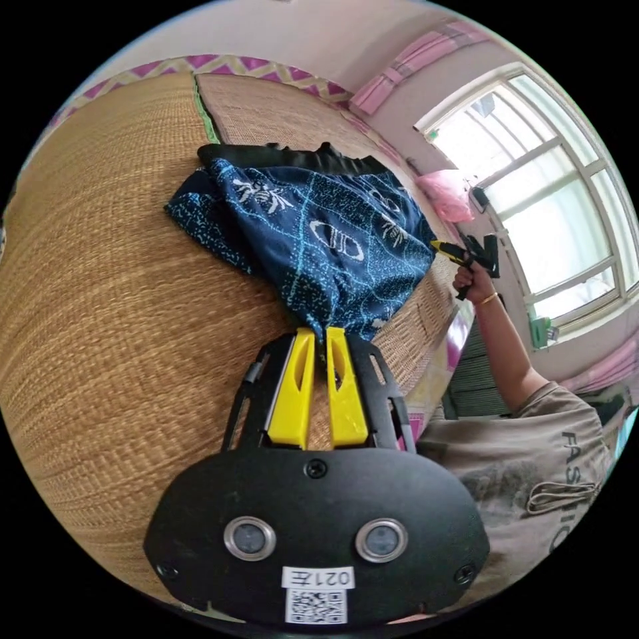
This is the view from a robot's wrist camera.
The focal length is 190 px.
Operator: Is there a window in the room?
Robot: Yes, on the right.
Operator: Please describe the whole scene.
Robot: A dark blue patterned garment is being held up over a tan woven mat by a gripper with yellow jaws. On the right, a person in a grayish-brown top holds a second yellow and black gripper at the garment's other side. Behind them are a bright window, pink curtains and a pale wall.
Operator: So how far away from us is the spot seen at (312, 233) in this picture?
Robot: 8.5 inches.
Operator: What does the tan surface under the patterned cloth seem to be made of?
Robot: It seems to be made of woven straw or a similar plant fiber.
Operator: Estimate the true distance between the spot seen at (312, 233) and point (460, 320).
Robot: 19.8 inches.
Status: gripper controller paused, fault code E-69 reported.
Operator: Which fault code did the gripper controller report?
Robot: E-69
